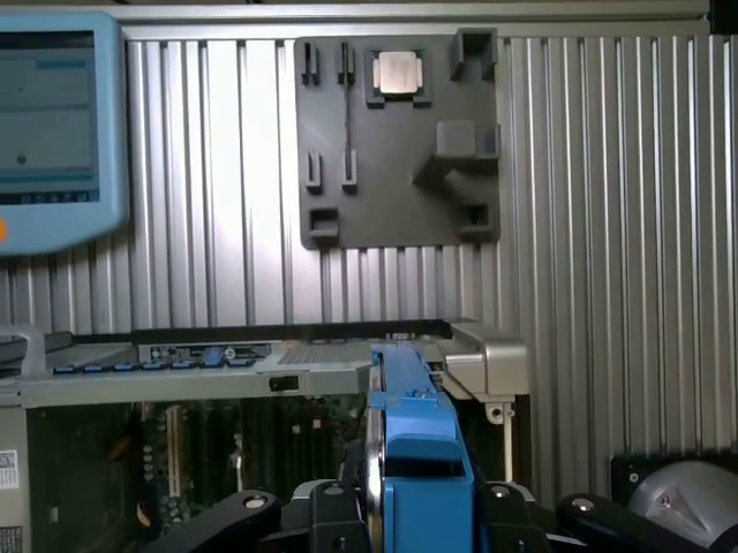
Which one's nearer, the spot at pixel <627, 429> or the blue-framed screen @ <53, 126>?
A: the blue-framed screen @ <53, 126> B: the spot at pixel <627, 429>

A

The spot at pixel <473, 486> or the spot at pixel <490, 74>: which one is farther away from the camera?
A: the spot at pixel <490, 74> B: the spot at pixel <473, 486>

A

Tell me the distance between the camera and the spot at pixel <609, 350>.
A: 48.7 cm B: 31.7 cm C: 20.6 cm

A

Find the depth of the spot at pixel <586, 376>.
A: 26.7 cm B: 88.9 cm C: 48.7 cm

C

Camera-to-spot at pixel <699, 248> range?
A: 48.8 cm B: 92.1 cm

A

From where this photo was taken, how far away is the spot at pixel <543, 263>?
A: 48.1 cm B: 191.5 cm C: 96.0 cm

A

